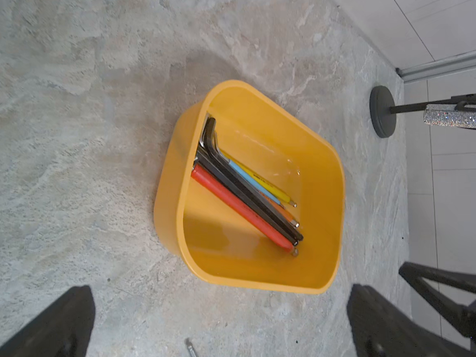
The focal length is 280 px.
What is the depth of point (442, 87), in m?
0.713
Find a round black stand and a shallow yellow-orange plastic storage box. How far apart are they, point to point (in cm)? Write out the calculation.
Round black stand: at (383, 120), depth ≈ 60.7 cm
Shallow yellow-orange plastic storage box: at (205, 233), depth ≈ 28.5 cm
Gap in the image plane ≈ 39.5 cm
Depth gap = 60.7 - 28.5 = 32.2 cm
Straight-line distance = √(gap in the image plane² + depth gap²) = √(39.5² + 32.2²) = 51.0 cm
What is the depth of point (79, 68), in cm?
22.1
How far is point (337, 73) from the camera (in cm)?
51.6
